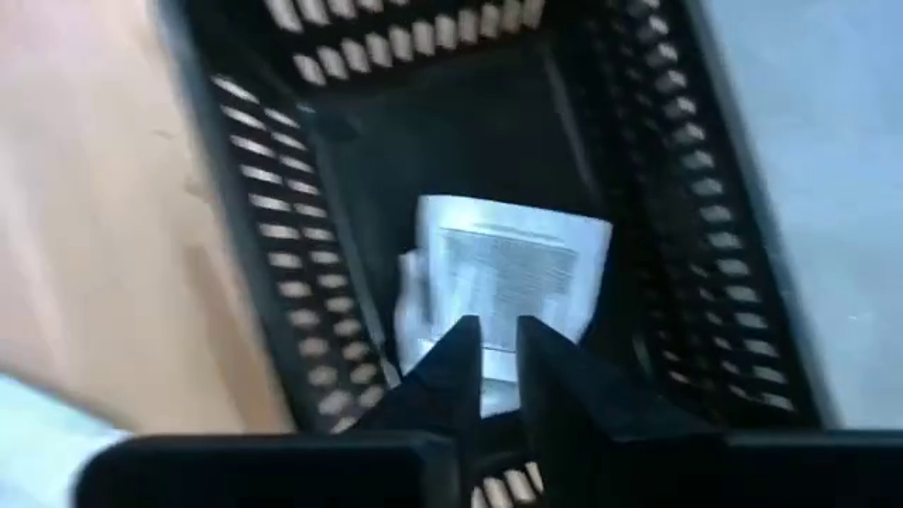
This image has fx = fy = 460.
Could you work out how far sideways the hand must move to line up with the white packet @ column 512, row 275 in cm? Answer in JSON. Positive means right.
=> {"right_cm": 0.6}
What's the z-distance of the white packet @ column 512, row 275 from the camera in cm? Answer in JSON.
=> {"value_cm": 14.2}
